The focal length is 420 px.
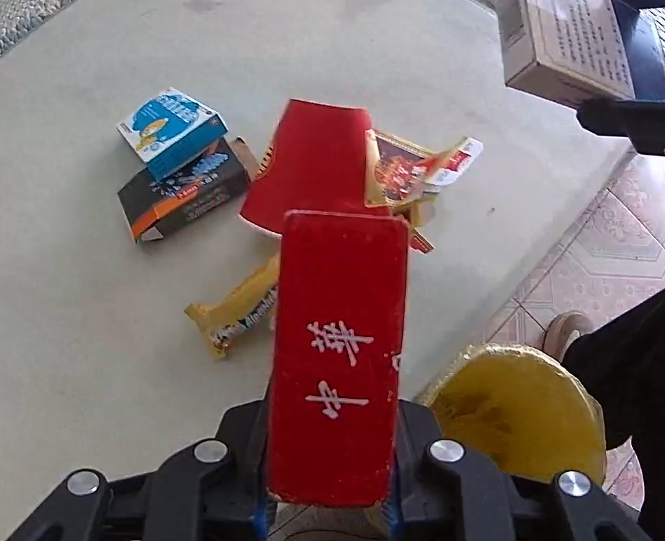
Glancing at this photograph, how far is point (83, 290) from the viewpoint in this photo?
288 mm

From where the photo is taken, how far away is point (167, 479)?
0.215 feet

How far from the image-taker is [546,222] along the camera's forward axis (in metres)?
0.296

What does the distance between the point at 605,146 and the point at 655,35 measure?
22.3cm

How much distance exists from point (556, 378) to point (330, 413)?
446 mm

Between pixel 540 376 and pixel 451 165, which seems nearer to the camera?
pixel 451 165

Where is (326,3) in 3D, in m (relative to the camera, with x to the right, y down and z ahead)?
(-0.006, -0.297, 0.401)

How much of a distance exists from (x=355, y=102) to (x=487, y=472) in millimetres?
329

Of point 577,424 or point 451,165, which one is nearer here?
point 451,165

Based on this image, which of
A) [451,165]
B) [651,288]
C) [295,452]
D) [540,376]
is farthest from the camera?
[651,288]

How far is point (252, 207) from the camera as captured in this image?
267mm

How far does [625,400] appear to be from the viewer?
1.385ft

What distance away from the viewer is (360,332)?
0.240 ft

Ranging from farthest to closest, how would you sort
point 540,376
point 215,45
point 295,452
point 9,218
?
point 540,376 → point 215,45 → point 9,218 → point 295,452

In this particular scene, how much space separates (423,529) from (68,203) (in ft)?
1.225

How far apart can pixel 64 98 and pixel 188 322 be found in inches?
12.44

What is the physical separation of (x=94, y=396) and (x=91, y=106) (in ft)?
0.952

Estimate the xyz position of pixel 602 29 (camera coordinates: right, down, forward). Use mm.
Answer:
(106, -94, 120)

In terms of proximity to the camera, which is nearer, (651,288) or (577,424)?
(577,424)

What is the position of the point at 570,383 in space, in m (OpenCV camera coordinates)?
(0.271, 0.129, 0.413)

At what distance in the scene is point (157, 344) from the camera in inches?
10.70

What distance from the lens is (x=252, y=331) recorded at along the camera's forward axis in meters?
0.273

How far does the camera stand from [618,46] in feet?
0.397
